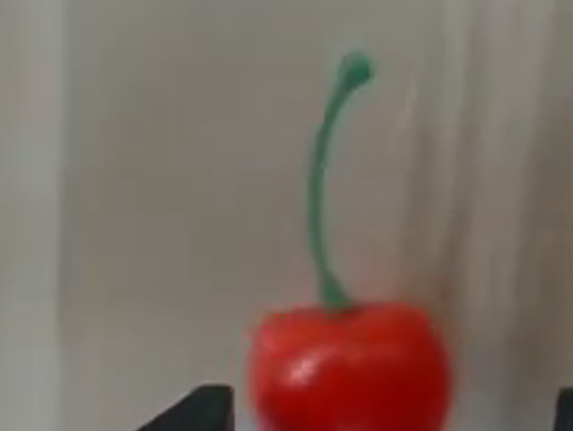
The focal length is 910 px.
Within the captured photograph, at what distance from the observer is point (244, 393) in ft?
0.43

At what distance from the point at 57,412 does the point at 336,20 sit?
69mm

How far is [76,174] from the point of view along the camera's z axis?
12.7 centimetres

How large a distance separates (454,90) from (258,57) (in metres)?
0.03

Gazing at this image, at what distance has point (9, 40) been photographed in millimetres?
124

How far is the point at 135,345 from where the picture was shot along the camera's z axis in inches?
5.15

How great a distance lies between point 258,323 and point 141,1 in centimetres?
4.6

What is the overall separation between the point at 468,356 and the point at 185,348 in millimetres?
40

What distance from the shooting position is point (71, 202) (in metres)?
0.13

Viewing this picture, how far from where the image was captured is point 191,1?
0.12 meters

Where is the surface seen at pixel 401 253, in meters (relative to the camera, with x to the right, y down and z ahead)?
(0.016, 0.005, 0.124)

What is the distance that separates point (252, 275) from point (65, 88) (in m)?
0.04

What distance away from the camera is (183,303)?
0.13 m

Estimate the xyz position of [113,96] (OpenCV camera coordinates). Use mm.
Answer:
(-23, -16, 124)

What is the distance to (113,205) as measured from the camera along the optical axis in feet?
0.42

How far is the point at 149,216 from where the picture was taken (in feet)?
0.42

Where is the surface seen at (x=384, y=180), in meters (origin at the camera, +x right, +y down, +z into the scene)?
(0.013, -0.005, 0.123)
